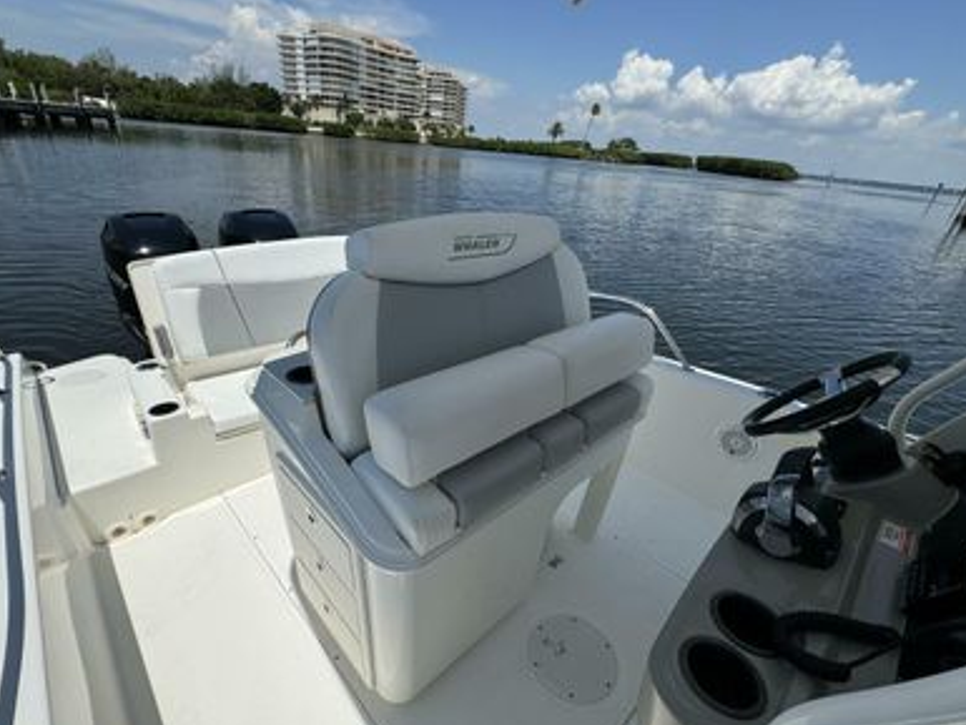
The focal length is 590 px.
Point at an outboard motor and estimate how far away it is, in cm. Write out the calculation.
Pixel: (139, 247)
Opposite edges: (121, 319), (159, 214)
Span in the image = √((159 − 121)² + (319 − 214)²) = 112 px
Real span ≈ 57.8 cm
Distance = focal length × real span / span in the image = 590 × 57.8 / 112 = 304.5 cm
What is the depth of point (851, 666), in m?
1.157
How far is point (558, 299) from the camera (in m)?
2.031
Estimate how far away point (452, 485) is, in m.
1.459
